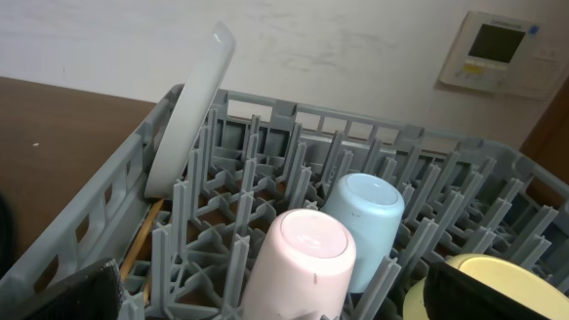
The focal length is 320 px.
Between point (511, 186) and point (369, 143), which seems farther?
point (369, 143)

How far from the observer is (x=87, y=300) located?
76mm

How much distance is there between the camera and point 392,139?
49.9cm

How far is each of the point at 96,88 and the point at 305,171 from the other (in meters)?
0.48

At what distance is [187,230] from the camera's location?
0.31 m

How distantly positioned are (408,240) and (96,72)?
1.911ft

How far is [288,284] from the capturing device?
0.19 metres

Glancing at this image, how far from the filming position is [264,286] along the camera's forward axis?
0.20 m

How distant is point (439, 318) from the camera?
0.290 ft

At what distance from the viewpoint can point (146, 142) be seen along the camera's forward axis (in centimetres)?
30.4

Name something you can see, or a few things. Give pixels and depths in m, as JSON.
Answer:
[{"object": "pink cup", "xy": [298, 268], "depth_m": 0.185}, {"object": "rack", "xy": [89, 228], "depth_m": 0.215}]

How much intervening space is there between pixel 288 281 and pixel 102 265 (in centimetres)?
12.4

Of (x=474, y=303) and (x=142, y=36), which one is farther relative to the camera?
(x=142, y=36)

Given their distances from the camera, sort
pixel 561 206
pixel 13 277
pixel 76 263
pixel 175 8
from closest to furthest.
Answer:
pixel 13 277
pixel 76 263
pixel 561 206
pixel 175 8

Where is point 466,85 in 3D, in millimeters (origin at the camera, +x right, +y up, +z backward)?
(344, 142, -611)

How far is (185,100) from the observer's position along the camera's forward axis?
0.23 metres

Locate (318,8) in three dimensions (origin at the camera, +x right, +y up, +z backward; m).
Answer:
(0.057, 0.254, -0.531)

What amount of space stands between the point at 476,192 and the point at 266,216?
303 millimetres
